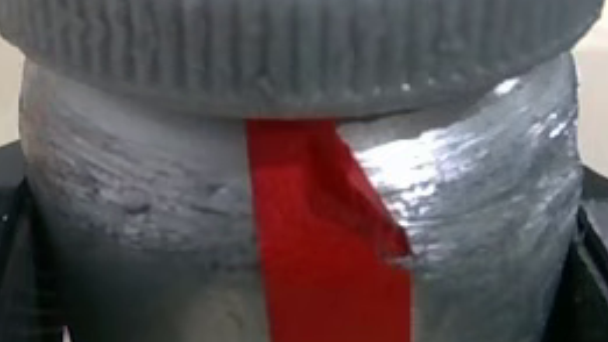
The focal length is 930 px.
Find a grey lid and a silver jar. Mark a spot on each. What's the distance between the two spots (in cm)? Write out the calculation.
Grey lid: at (294, 26), depth ≈ 5.7 cm
Silver jar: at (175, 54), depth ≈ 5.9 cm
Offset across the image ≈ 0.8 cm
Depth offset = 5.9 - 5.7 = 0.2 cm
Straight-line distance = sqrt(offset across the image^2 + depth offset^2) = sqrt(0.8^2 + 0.2^2) = 0.8 cm
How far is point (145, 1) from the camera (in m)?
0.06
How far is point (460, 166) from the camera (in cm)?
6.2
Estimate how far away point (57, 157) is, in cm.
7.0
